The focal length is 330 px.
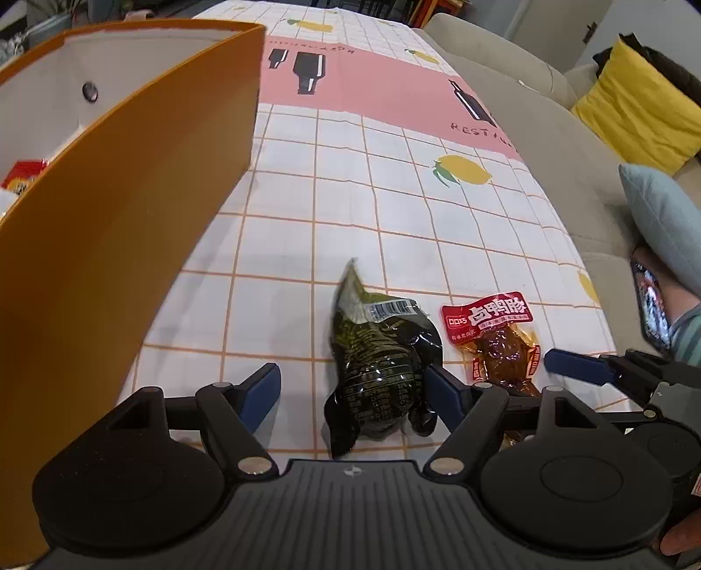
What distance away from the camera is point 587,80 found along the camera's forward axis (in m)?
0.805

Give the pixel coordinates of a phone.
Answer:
(653, 307)

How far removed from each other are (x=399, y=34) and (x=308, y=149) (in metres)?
0.676

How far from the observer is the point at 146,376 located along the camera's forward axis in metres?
0.141

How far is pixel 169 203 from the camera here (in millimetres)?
134

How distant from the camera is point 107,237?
0.310 ft

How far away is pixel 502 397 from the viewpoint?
3.49 inches

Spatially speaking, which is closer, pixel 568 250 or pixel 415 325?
pixel 415 325

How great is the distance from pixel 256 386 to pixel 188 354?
0.065 metres

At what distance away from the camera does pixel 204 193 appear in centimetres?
17.1

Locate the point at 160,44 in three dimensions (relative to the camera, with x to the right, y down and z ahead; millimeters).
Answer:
(-136, -176, 150)

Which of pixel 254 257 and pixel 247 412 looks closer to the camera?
pixel 247 412

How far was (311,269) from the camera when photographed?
0.201 metres

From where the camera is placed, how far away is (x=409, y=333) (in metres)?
0.143

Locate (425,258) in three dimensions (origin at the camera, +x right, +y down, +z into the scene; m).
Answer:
(0.052, -0.024, 0.232)

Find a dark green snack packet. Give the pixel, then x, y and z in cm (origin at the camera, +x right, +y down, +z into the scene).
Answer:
(380,356), at (1.2, 2.7, 13.6)

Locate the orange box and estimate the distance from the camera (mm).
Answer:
[132, 176], 97 mm

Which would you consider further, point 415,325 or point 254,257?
point 254,257

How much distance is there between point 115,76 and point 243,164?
150 millimetres

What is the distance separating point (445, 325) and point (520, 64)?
1.077m
